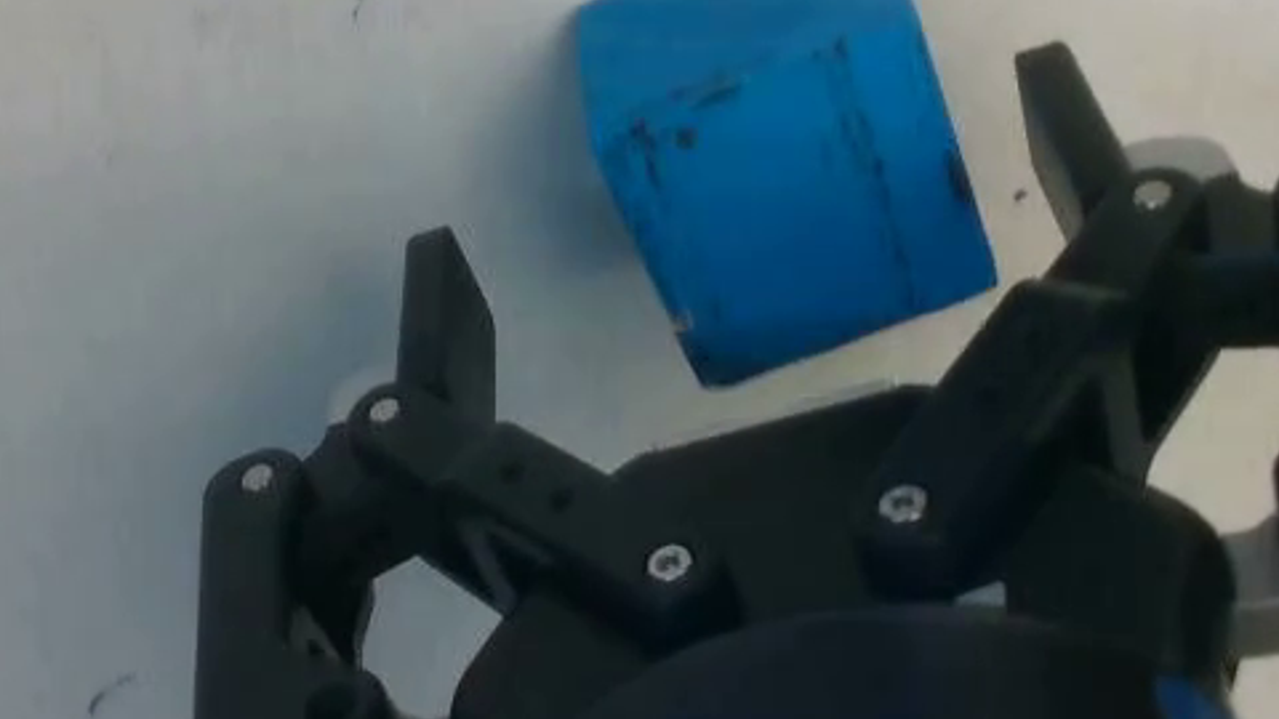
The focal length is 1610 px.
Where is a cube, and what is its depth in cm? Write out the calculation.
Position in the image: (779, 131)
Opposite edges: (613, 201), (938, 82)
Apparent size = √((938 − 613)² + (201 − 82)²) = 346 px
Physical size ≈ 4.8 cm
Depth = focal length × physical size ÷ apparent size = 1610 × 4.8 ÷ 346 = 22.3 cm
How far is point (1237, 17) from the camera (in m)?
0.28
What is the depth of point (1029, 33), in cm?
27.8
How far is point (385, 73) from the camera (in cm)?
27.8
